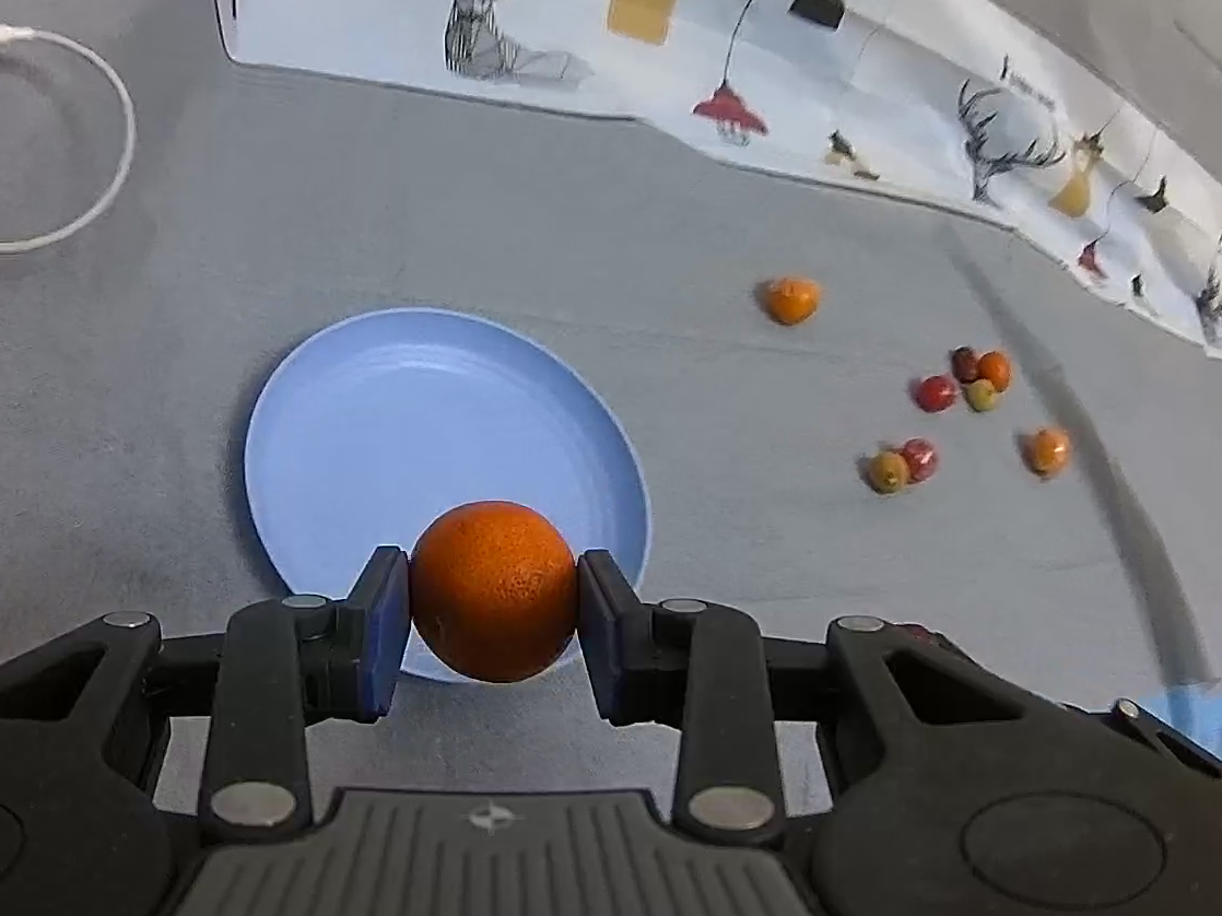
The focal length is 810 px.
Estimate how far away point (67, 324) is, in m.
0.288
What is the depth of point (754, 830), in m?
0.056
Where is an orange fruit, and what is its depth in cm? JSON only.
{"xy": [494, 576], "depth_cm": 13.9}
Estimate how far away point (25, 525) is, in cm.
23.7
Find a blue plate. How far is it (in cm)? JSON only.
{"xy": [397, 418], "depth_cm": 40.4}
